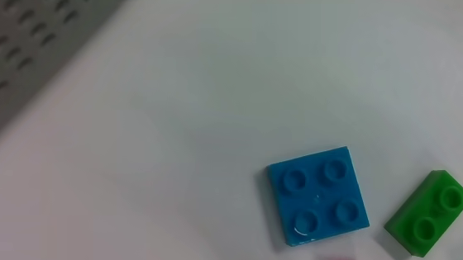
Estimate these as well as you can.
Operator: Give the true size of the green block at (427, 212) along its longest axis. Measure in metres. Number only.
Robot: 0.032
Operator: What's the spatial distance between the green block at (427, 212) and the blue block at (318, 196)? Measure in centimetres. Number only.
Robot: 4.2
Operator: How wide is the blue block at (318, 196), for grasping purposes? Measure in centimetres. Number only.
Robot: 3.2
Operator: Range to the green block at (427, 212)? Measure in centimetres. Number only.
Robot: 19.1
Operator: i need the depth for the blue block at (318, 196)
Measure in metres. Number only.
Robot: 0.190
